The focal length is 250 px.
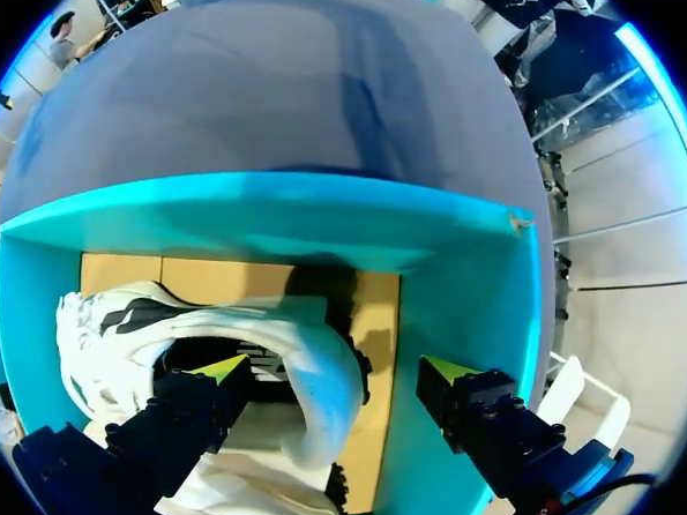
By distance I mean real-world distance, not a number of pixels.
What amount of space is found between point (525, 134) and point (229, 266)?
1.411ft

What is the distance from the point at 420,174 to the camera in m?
0.221

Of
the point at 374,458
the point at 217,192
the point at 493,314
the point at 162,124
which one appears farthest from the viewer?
the point at 162,124

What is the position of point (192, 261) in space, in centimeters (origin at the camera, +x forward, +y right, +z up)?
(18.0, -12.9, -0.2)

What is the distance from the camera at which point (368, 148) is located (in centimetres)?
21.8

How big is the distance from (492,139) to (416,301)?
0.246 metres

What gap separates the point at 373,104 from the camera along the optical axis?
228mm

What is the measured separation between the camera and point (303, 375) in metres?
0.079

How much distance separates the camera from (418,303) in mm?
163

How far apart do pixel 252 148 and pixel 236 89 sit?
9.8cm

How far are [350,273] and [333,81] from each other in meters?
0.218

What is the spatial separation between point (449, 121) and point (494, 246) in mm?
229

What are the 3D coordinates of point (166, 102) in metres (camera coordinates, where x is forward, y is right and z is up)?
(0.202, -0.222, 0.202)

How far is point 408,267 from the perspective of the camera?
0.165 metres

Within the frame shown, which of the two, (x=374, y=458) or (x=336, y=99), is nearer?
(x=374, y=458)

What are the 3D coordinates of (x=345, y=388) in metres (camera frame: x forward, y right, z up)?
(0.088, 0.001, -0.052)

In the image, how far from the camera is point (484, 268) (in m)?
0.092

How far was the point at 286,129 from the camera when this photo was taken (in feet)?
0.695

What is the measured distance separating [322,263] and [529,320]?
141 millimetres

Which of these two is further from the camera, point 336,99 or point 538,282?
point 336,99

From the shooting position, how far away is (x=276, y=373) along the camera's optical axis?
0.140m

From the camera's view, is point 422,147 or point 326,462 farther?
point 422,147

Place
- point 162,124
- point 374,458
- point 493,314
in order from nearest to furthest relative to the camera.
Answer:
point 493,314
point 374,458
point 162,124
